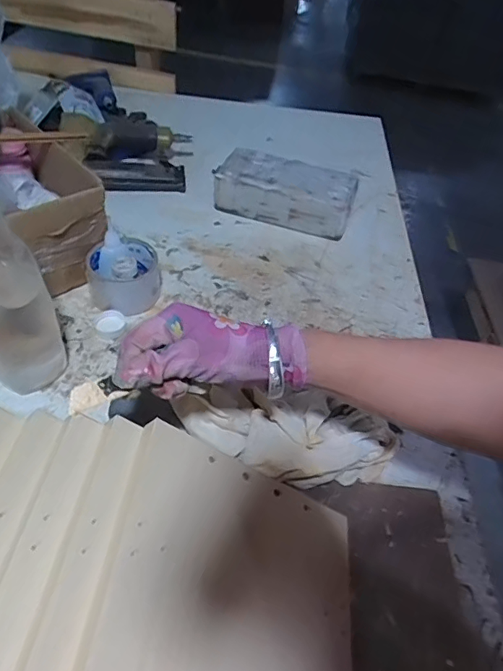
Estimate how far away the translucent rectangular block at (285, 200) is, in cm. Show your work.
Endpoints: (212, 173), (352, 208)
Real span ~ 22.0 cm
Apparent span = sqrt((352 - 212)**2 + (208 - 173)**2) = 144 px
Focal length ~ 490 px
Distance from the camera = focal length * real span / apparent span = 490 * 22.0 / 144 = 74.9 cm
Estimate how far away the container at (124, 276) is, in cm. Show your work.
Endpoints: (124, 235), (124, 315)
Real span ~ 9.9 cm
Apparent span = 315 - 235 = 80 px
Distance from the camera = focal length * real span / apparent span = 490 * 9.9 / 80 = 60.6 cm
